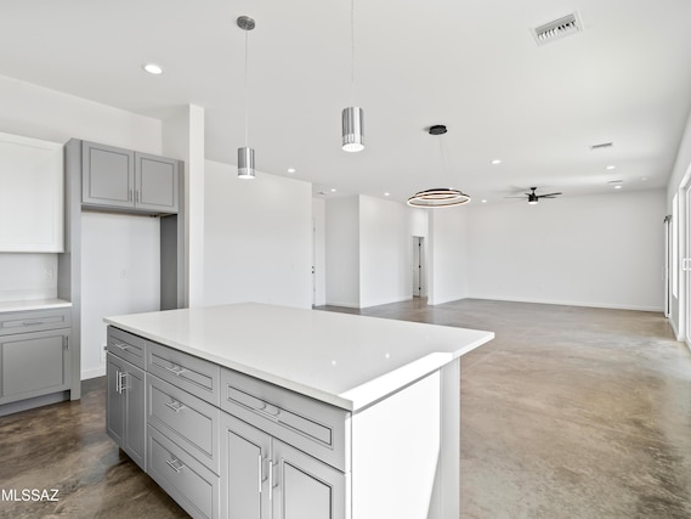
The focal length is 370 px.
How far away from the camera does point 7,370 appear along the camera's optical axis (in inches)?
119

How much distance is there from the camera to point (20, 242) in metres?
3.19

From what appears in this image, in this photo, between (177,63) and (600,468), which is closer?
(600,468)

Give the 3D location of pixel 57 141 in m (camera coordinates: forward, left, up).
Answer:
(3.58, 2.85, 1.16)

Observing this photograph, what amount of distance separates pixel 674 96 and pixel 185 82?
4.73 m

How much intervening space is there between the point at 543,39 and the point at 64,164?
420 centimetres

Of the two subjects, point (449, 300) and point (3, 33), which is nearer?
point (3, 33)

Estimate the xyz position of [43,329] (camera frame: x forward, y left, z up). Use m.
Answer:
(3.20, 2.67, -0.62)

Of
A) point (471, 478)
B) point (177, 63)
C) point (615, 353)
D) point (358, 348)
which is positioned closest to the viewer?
point (358, 348)

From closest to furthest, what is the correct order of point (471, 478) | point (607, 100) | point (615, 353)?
1. point (471, 478)
2. point (607, 100)
3. point (615, 353)

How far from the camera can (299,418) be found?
4.12ft

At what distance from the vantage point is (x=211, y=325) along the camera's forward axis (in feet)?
7.34

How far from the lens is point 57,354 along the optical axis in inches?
129

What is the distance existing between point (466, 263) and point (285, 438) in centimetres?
1118

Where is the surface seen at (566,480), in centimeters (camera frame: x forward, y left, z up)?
(222, -133, -133)

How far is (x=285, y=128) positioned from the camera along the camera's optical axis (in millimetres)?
4511

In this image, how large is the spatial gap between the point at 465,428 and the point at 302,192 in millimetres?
5634

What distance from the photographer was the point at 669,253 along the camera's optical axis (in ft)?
23.9

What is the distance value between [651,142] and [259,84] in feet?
17.5

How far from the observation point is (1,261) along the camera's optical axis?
130 inches

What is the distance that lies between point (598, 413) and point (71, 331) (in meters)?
4.74

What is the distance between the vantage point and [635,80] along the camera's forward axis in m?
3.34

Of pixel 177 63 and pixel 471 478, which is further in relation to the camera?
pixel 177 63
